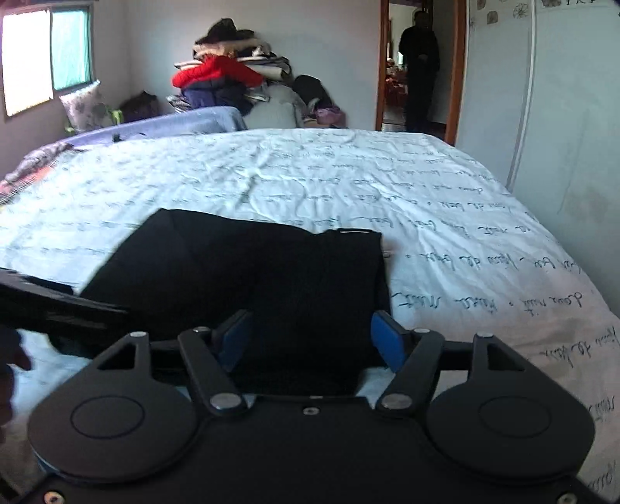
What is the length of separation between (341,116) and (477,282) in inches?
90.07

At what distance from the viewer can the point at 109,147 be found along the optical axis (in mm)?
797

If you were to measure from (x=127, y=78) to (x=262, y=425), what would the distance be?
340.3cm

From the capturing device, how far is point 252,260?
0.804 ft

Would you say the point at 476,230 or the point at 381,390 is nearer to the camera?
the point at 381,390

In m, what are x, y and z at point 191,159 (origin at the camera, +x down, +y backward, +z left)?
(-0.211, -0.563, 0.260)

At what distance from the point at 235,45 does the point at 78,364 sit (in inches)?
91.38

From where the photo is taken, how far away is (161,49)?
2.014m

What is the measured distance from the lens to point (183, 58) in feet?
6.835

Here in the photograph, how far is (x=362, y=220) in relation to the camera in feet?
1.100

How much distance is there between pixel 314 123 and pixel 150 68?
1.874 meters

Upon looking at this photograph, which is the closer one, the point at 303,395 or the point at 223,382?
the point at 223,382

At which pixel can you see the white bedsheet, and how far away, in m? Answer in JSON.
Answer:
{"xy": [446, 202], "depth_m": 0.372}

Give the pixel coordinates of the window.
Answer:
[47,58]

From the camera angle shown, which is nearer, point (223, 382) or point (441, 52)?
point (223, 382)

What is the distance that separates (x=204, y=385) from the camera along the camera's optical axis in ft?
0.200

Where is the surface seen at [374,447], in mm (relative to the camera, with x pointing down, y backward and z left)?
(36, -45, -12)

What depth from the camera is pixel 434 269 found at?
0.262m

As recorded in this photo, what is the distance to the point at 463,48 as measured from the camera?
1.019 m
